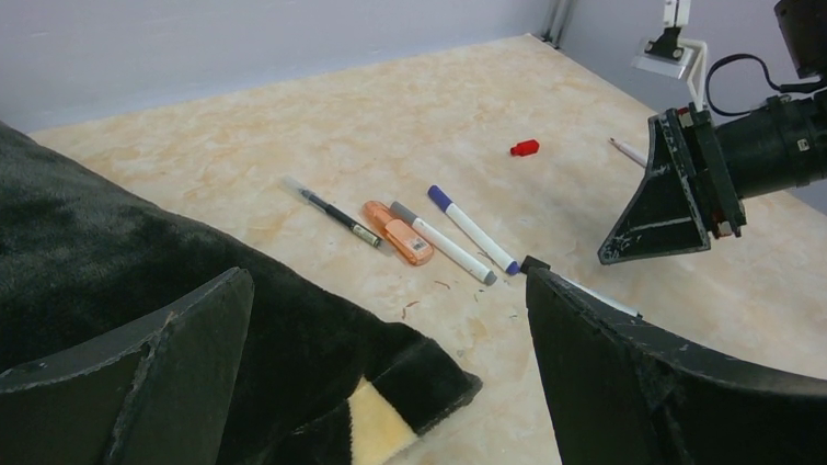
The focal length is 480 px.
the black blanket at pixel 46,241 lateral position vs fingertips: left: 5 in
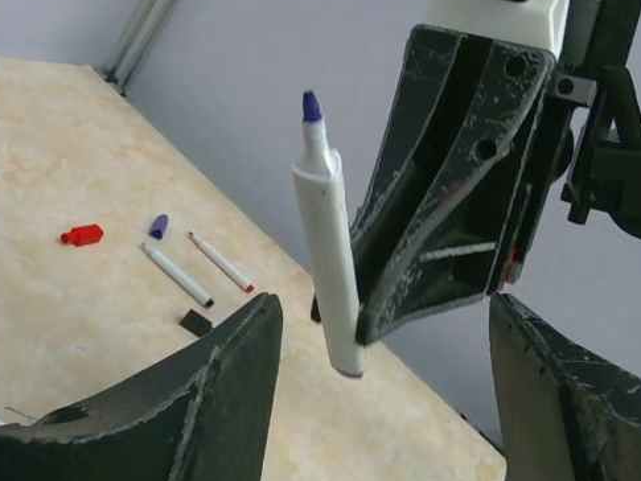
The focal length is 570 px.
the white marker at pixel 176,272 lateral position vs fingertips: left: 7 in
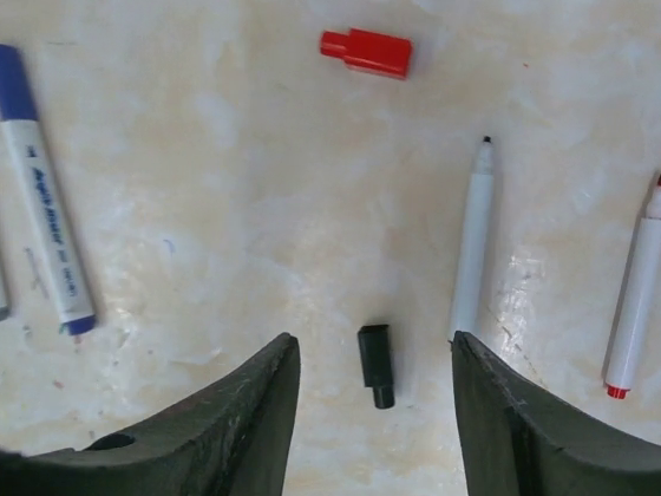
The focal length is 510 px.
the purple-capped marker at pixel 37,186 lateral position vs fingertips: left: 6 in
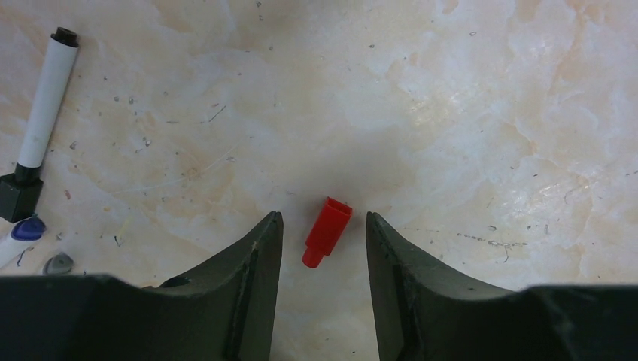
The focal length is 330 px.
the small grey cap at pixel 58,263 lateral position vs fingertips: left: 6 in
